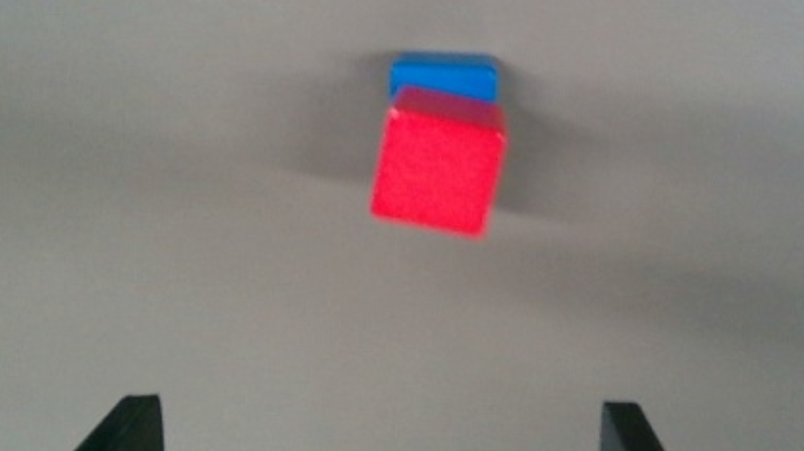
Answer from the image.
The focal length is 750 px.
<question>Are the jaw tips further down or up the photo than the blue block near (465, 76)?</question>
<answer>In the photo, the jaw tips appear further down.</answer>
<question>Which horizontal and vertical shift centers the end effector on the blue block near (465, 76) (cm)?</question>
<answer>2.5 cm right and 7.1 cm up to line up with the blue block near (465, 76).</answer>
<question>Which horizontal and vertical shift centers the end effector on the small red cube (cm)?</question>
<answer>1.4 cm right and 4.7 cm up to line up with the small red cube.</answer>
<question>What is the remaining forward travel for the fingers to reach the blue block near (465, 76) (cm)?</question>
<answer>Something like 19.4 cm.</answer>
